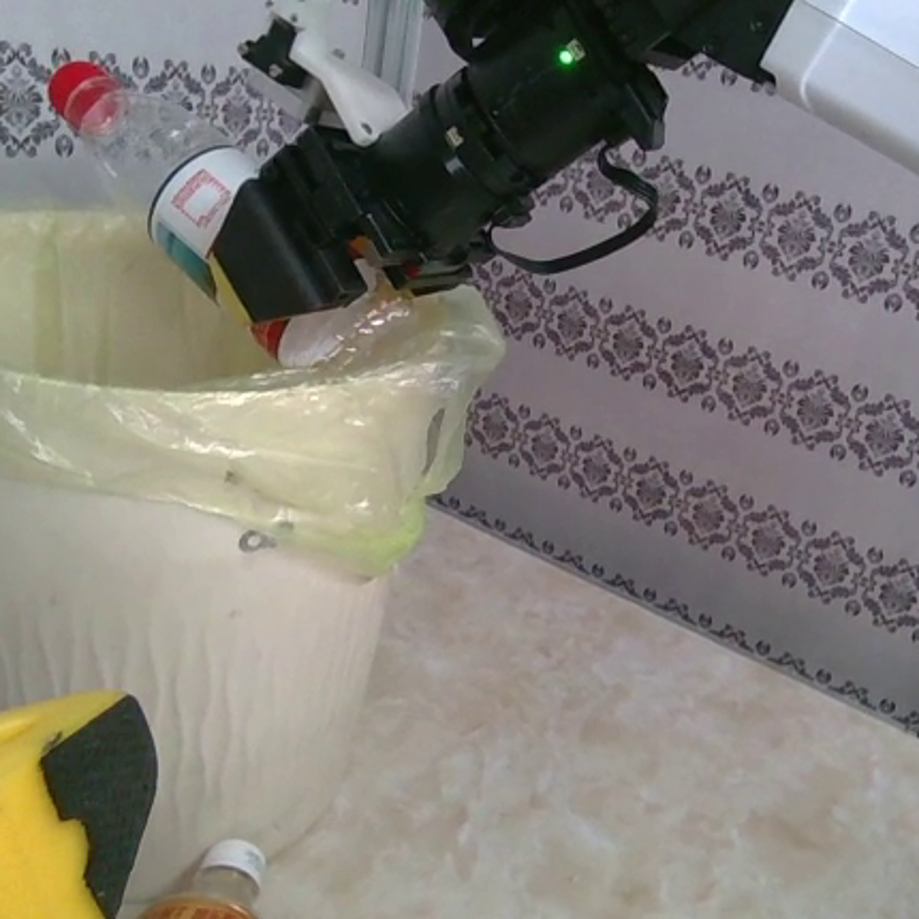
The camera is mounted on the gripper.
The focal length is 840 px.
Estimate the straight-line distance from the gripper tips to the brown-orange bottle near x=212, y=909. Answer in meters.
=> 0.361 m.
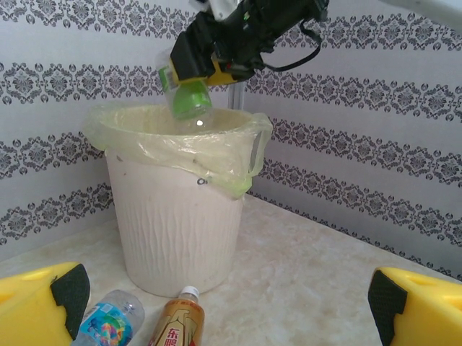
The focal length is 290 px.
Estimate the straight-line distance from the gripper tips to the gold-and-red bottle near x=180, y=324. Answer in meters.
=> 0.328 m.
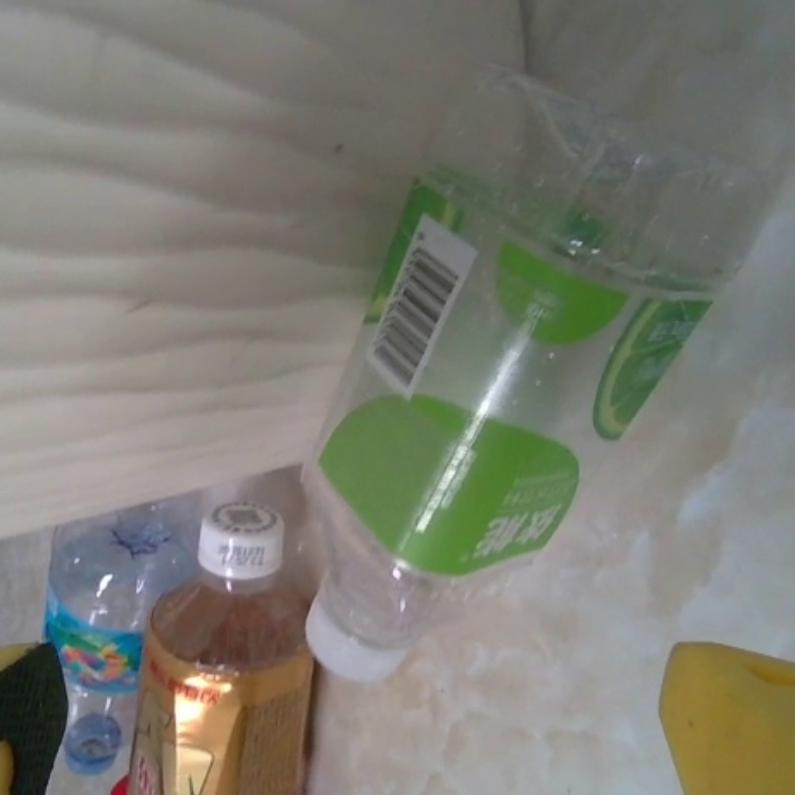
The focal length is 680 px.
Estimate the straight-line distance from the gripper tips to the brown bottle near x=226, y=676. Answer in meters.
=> 0.154 m.
